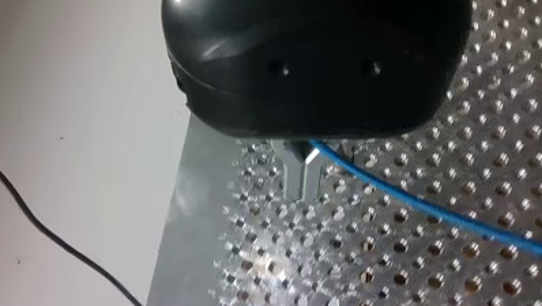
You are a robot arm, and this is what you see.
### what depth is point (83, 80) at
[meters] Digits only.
0.410

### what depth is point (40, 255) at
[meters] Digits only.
0.340

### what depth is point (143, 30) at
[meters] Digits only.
0.419

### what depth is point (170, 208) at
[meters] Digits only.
0.320

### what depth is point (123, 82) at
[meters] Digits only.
0.394

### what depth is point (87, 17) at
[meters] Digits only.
0.451

